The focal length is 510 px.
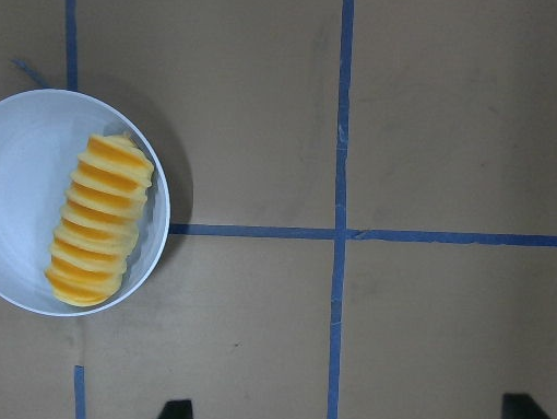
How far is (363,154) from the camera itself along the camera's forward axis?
44.7 centimetres

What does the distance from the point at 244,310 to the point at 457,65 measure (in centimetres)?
28.8

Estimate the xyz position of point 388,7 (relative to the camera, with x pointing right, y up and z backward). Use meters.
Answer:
(0.093, 0.171, -0.432)

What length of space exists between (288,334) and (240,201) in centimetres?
13.1

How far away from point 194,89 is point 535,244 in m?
0.33

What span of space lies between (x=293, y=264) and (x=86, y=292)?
179 millimetres

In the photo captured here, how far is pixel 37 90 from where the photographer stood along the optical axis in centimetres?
43.8

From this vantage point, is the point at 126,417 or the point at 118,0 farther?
the point at 126,417

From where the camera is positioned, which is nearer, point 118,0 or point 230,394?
point 118,0

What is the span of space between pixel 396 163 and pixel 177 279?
0.23m

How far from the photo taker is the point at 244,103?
45.2cm

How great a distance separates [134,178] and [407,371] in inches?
11.84

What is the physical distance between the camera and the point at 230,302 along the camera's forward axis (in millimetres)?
473

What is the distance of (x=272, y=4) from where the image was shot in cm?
44.0

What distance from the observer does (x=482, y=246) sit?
44.7 cm

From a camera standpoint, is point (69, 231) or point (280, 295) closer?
point (69, 231)

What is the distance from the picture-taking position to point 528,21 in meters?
0.42

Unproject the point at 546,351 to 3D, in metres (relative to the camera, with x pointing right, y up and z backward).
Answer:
(0.248, -0.131, -0.452)

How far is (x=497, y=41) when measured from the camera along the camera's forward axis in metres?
0.43

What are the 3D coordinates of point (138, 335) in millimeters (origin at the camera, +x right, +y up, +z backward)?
(-133, -119, -484)

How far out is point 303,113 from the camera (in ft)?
1.47
